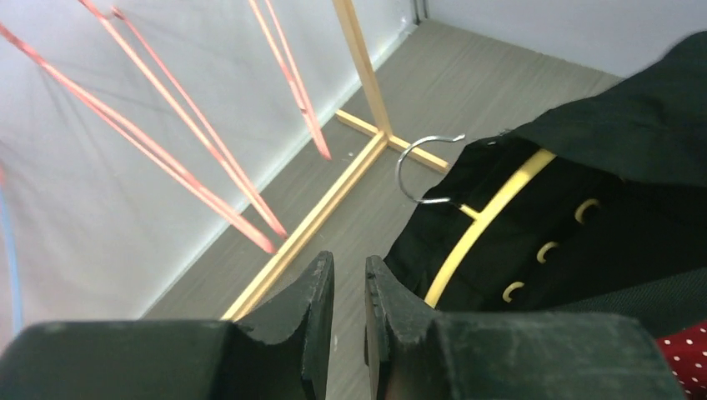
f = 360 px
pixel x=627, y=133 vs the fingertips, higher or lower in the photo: higher
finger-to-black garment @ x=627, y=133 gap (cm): 17
